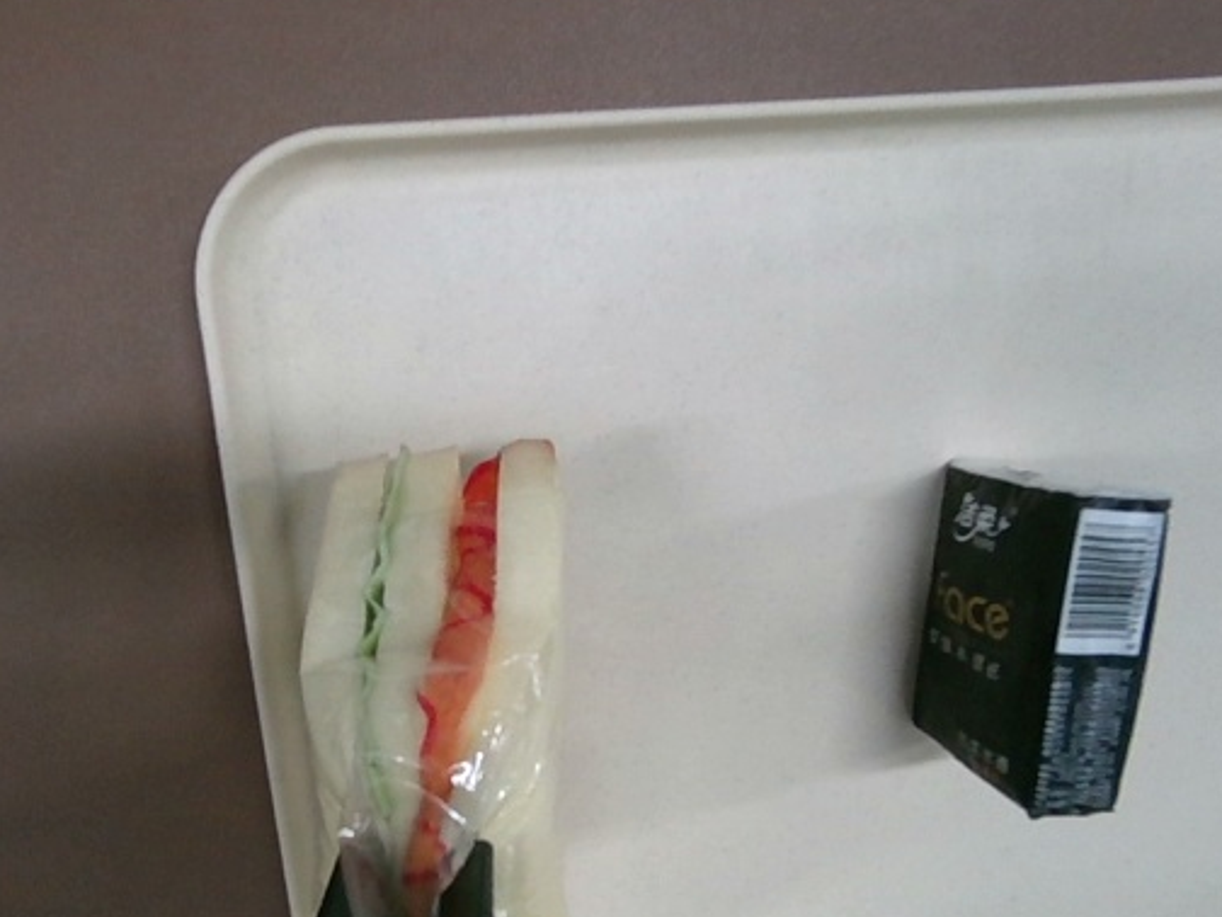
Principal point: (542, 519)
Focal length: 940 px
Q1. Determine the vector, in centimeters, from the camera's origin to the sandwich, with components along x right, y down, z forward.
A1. (-1.8, 2.2, 15.3)

